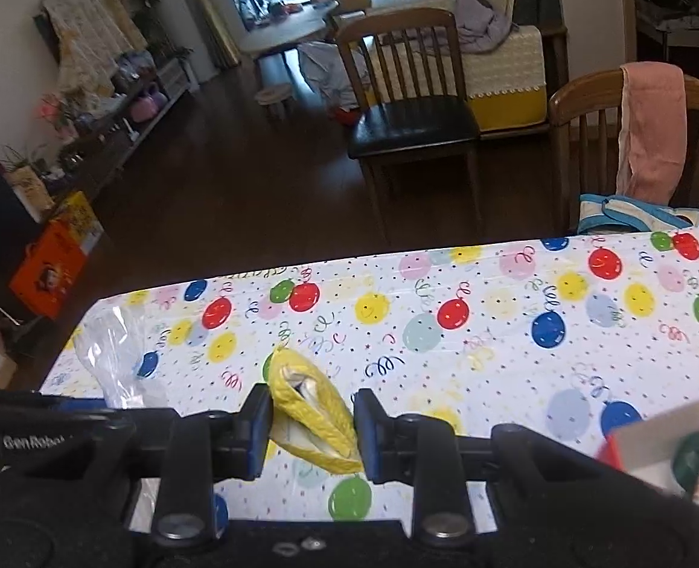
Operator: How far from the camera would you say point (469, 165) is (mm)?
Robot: Depth: 1381 millimetres.
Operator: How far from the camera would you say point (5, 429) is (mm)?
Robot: Depth: 119 millimetres.
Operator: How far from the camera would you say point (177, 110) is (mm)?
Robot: Depth: 3723 millimetres.
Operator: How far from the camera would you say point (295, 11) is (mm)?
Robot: Depth: 3383 millimetres.
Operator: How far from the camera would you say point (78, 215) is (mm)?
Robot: Depth: 2234 millimetres.
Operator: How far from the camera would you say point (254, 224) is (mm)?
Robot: Depth: 2022 millimetres.
